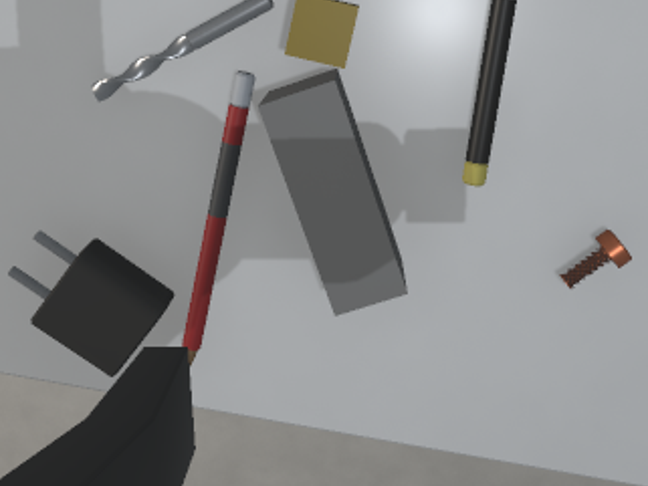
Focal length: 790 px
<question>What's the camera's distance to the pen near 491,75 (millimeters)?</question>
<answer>289</answer>
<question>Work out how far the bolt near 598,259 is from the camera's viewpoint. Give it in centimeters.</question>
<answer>31.0</answer>
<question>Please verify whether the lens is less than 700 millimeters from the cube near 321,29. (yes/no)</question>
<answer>yes</answer>
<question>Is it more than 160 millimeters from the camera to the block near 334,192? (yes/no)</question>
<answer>yes</answer>
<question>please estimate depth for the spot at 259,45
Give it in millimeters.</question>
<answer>298</answer>
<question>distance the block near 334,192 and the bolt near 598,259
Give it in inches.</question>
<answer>4.4</answer>
